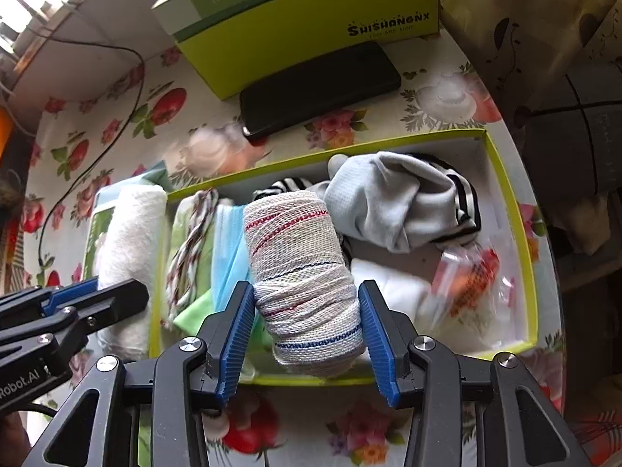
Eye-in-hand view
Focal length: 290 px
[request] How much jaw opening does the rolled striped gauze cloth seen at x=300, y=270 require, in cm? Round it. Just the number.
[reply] 4
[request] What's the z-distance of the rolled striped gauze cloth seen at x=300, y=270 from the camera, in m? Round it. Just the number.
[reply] 0.11
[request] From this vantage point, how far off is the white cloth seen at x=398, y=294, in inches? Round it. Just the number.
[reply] 6
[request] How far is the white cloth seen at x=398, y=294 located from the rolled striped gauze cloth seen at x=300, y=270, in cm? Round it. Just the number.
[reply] 7
